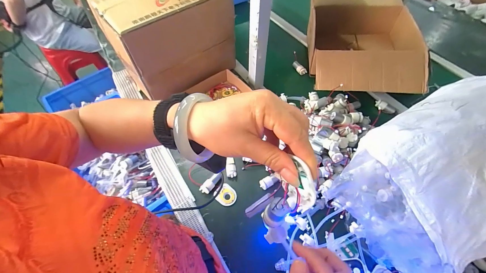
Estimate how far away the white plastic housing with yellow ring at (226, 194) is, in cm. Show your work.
Opposite edges: (232, 187), (222, 205)
Actual size: about 5.4 cm
Apparent size = sqrt((232 - 222)^2 + (205 - 187)^2) = 21 px
Focal length: about 210 px
Distance from the camera = focal length * actual size / apparent size = 210 * 5.4 / 21 = 54.0 cm
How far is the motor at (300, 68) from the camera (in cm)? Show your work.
Opposite edges: (293, 62), (305, 74)
Actual size: about 6.6 cm
Apparent size = sqrt((305 - 293)^2 + (74 - 62)^2) = 17 px
Distance from the camera = focal length * actual size / apparent size = 210 * 6.6 / 17 = 81.5 cm
